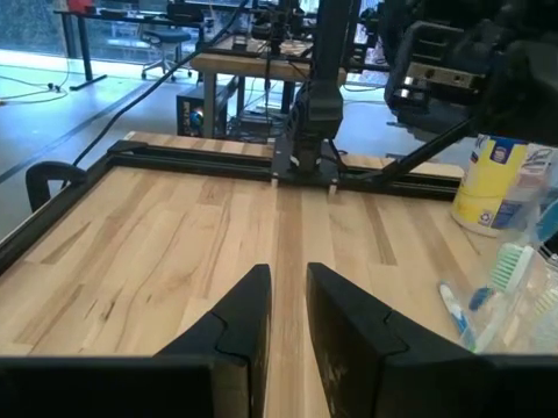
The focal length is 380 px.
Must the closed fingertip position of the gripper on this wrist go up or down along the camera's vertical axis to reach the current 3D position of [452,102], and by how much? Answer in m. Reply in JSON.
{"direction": "up", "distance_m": 0.093}

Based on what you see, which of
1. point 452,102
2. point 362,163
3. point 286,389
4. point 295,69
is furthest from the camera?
point 295,69

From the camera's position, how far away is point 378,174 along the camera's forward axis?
71.1cm

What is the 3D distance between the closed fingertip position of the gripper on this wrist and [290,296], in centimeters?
35.1

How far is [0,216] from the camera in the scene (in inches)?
77.80

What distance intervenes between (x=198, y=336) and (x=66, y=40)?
5462mm

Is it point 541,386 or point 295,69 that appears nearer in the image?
point 541,386

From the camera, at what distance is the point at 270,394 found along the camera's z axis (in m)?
0.336

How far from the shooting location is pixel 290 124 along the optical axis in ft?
2.191

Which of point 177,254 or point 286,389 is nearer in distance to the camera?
point 286,389

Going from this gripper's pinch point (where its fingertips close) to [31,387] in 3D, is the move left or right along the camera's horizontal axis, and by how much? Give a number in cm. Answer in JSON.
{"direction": "left", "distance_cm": 2.7}

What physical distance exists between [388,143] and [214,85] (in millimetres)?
1231

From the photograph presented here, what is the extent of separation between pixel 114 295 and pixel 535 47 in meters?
0.434

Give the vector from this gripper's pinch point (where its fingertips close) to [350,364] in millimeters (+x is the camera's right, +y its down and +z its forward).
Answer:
(10, 9, -38)

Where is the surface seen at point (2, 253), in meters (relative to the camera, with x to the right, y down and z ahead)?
(-0.339, 0.055, 0.439)

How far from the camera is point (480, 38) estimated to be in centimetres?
25.1

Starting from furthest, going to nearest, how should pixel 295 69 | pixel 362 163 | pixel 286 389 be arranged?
1. pixel 295 69
2. pixel 362 163
3. pixel 286 389

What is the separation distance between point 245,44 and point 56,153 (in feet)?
5.613

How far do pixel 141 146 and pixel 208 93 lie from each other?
1291 mm

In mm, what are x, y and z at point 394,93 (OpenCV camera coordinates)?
(78, -78, 259)

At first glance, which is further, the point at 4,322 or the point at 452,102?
the point at 4,322

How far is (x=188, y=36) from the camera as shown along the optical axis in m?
4.424

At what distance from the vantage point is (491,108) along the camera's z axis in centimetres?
24.7

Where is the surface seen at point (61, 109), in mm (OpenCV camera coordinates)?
(-2136, -975, 3555)

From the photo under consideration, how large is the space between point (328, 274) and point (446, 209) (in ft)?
2.157

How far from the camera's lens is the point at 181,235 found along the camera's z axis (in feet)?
1.760

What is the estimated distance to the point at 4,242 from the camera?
1.487ft
